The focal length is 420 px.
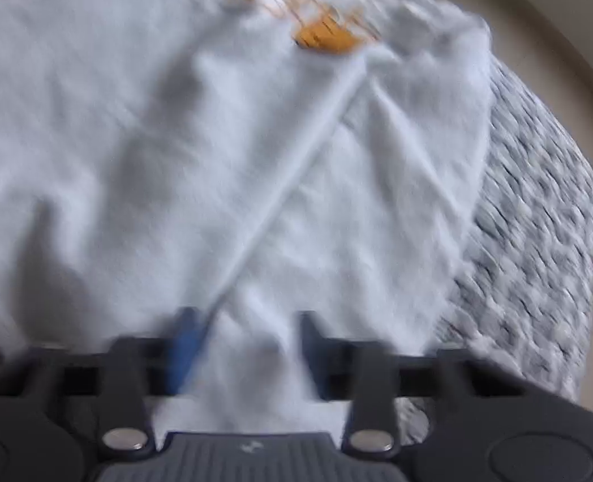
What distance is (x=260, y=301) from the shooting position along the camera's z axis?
165mm

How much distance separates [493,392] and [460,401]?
13mm

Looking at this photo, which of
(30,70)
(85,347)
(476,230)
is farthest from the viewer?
(476,230)

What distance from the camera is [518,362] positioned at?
21.1 cm

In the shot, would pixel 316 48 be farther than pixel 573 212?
No

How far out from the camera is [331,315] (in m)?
0.18

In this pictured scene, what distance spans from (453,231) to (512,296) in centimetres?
5.8

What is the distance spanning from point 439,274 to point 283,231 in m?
0.09

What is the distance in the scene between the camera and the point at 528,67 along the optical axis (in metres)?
1.40

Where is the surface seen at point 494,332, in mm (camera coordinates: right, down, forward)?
(111, 51, 213)

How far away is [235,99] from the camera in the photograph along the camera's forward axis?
212 mm

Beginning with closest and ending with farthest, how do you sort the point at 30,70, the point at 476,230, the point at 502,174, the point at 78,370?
the point at 78,370 < the point at 30,70 < the point at 476,230 < the point at 502,174

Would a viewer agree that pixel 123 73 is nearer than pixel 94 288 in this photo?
No

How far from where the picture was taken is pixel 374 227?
0.21 meters

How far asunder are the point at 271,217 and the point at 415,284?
0.08 m

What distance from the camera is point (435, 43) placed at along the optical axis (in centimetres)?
31.2

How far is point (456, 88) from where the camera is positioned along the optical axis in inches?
11.30

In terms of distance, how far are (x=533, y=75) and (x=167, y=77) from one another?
164.6cm

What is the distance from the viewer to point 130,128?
18.5 centimetres

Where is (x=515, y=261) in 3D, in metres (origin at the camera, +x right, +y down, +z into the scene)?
(0.139, 0.014, 0.242)

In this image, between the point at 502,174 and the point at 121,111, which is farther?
the point at 502,174

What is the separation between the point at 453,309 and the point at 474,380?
0.446ft

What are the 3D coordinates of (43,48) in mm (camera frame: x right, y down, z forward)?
(-138, -106, 184)
